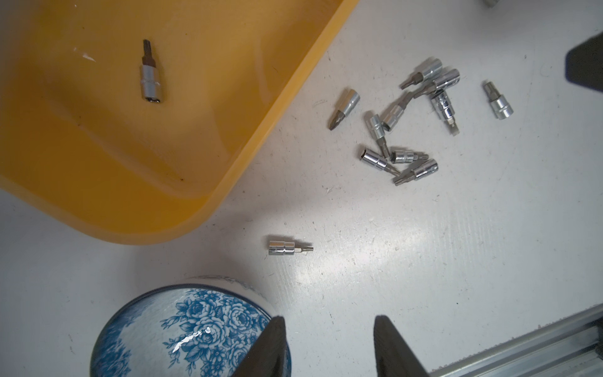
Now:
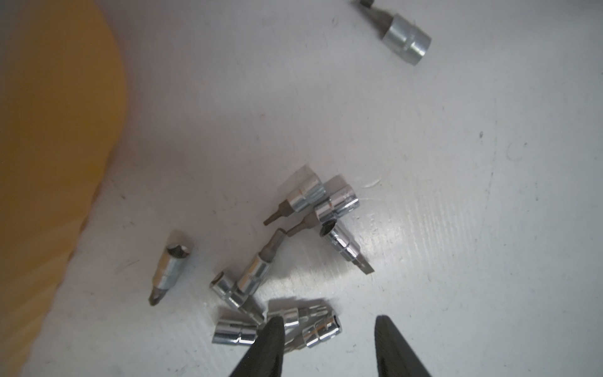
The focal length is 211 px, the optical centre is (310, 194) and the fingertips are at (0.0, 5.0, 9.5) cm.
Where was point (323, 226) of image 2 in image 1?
[436, 92]
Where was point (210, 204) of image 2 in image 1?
[372, 72]
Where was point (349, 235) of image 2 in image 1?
[448, 101]
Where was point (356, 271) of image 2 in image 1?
[446, 134]
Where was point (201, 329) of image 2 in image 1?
[348, 159]
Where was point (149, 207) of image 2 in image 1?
[340, 68]
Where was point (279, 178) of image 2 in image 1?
[414, 63]
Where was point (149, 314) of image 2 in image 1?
[322, 140]
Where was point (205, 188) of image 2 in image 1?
[372, 61]
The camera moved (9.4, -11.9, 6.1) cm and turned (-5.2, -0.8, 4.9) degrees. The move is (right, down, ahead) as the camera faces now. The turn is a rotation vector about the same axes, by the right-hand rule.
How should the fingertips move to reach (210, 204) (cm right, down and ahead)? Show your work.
In image 1: (372, 72)
Lens distortion: small, but non-square pixels can throw off triangulation
Estimated depth ≈ 10.5 cm
Right of the camera = (x − centre x) × depth / focal length = (210 − 310) × 10.5 / 211 = -5.0 cm
Down from the camera = (y − centre y) × depth / focal length = (204 − 194) × 10.5 / 211 = 0.5 cm
Offset = (right, down, depth) − fingertips = (-5.0, 0.5, 10.5) − (0.0, 5.0, 9.5) = (-5.0, -4.5, 1.0) cm
Would closing now pinch that exact spot? no
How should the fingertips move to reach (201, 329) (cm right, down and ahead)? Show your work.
In image 1: (348, 159)
Lens distortion: small
With the camera's turn undone = (348, 159) rotated by (5.2, 0.8, -4.9) degrees = (348, 136)
Shift in y = 136 − 329 = -193 px
Pixels from centre = 136 − 194 = -58 px
Depth = (focal length × move down − pixels from centre × move ahead) / shift = (211 × (-11.9) − (-58) × 6.1) / (-193) = (-2510.9 − (-353.8)) / (-193) = -2157.1 / (-193) = 11.2 cm
Right of the camera ≈ -5.8 cm
Down from the camera ≈ 6.7 cm
Offset = (right, down, depth) − fingertips = (-5.8, 6.7, 11.2) − (0.0, 5.0, 9.5) = (-5.8, 1.7, 1.7) cm
Would closing now pinch that exact spot? no
